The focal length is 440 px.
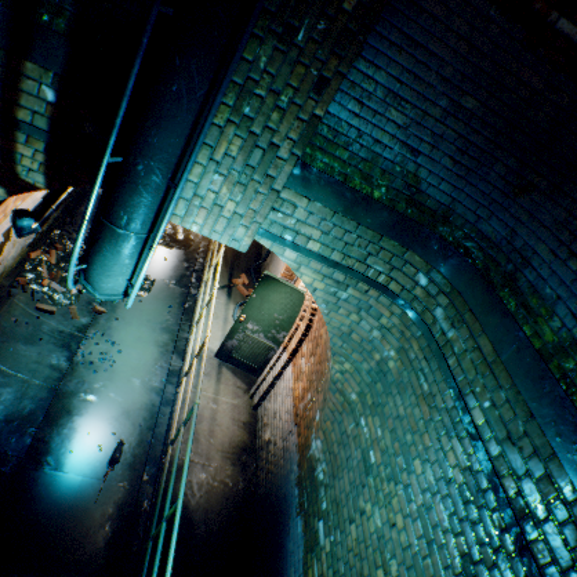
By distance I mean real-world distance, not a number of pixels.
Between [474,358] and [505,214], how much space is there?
1255 millimetres

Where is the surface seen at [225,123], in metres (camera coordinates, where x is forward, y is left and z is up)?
(3.37, 0.48, 1.27)

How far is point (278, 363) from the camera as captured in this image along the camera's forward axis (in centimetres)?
737

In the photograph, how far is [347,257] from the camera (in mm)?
4283

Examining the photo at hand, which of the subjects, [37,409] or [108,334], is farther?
[108,334]

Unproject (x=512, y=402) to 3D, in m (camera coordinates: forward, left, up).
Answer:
(3.13, -1.62, -0.81)

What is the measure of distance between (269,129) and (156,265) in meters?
8.25

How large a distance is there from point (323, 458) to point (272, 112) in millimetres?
3813

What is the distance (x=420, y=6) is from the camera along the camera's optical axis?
9.89 feet

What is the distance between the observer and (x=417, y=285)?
14.1ft

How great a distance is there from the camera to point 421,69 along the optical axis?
3271 mm

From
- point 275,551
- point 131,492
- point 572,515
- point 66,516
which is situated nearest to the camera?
point 572,515

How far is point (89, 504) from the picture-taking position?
6428 millimetres

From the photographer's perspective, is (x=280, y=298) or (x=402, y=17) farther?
(x=280, y=298)

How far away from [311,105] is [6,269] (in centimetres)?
650

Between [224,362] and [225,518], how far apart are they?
2.79 meters

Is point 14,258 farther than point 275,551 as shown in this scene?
Yes

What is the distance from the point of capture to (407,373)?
4312mm

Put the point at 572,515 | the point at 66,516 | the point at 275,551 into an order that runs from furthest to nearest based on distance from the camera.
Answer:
the point at 66,516 → the point at 275,551 → the point at 572,515

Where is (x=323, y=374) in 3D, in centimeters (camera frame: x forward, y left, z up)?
(562, -46, -109)

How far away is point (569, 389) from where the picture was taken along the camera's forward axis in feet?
9.10

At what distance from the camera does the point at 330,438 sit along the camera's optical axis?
515cm

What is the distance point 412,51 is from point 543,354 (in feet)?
7.85
